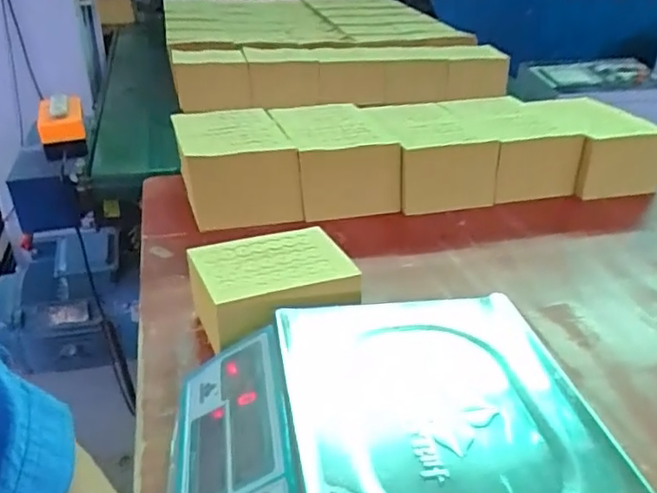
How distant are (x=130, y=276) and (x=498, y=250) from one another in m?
0.928

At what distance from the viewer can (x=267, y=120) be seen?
0.980 meters

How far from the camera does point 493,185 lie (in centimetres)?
101.5

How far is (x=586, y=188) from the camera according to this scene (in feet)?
3.478

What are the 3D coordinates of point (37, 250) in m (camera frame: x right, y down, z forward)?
(-0.737, 0.010, 1.543)

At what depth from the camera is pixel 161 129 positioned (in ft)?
4.371

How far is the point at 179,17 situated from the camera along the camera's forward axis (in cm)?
161.9

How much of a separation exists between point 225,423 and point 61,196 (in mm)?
655

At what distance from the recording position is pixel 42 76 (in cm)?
139.9

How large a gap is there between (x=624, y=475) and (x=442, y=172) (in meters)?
0.629

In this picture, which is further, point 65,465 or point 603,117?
point 603,117

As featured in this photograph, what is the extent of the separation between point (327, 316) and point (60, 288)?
112.8cm

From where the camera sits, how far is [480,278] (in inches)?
32.43

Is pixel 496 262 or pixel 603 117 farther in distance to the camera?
pixel 603 117

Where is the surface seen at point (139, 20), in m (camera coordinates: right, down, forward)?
(-0.580, -0.693, 1.867)

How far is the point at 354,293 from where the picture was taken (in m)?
0.648

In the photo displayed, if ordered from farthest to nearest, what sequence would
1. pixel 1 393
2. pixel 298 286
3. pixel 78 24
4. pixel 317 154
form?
pixel 78 24, pixel 317 154, pixel 298 286, pixel 1 393

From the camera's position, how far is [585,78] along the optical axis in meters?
2.304

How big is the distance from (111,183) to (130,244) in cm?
44.3

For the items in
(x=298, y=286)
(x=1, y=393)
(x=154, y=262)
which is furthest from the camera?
(x=154, y=262)

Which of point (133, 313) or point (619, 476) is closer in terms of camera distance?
point (619, 476)

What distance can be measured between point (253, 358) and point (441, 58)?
114.7 centimetres

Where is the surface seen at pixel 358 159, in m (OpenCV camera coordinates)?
(0.047, -0.134, 0.935)
